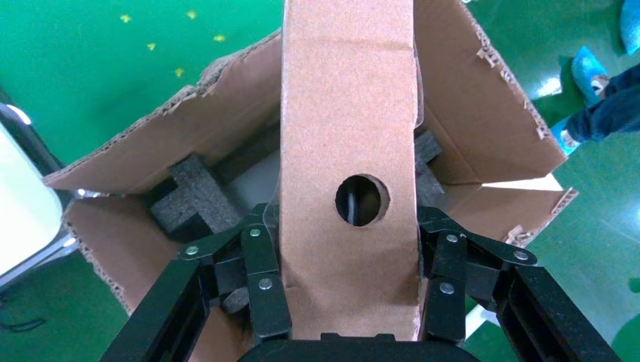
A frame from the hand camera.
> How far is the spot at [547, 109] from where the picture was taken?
I'd say 1.4 m.
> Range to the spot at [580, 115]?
Estimated at 1.2 m.
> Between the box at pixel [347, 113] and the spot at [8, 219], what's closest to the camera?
It's the box at pixel [347, 113].
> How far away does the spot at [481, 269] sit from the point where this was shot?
0.1 m.
